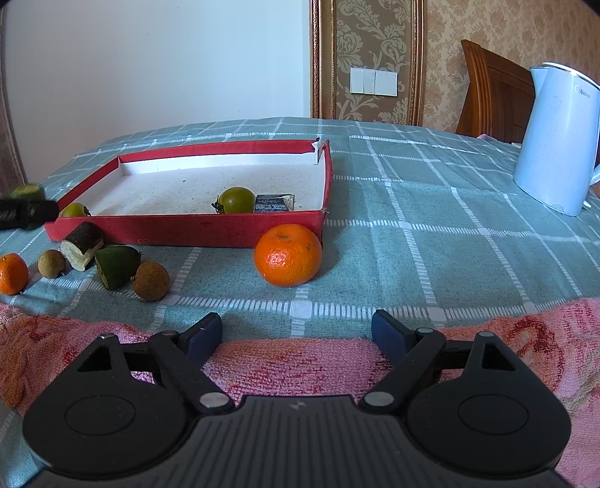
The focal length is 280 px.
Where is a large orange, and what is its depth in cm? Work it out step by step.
Pixel: (288, 254)
Opposite edges: (253, 255), (322, 255)
Size in the image = 322 - 253 = 69 px
Physical size ≈ 4.5 cm
Distance = focal length × physical size / size in the image = 280 × 4.5 / 69 = 18.3 cm
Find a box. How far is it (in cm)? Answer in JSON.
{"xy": [188, 229], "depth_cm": 21.1}
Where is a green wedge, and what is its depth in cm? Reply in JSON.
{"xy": [116, 265], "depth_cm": 17.8}
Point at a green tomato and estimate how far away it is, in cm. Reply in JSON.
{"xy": [236, 200], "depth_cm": 23.4}
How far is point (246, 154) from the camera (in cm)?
36.0
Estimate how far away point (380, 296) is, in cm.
18.0
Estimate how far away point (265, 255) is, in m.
0.176
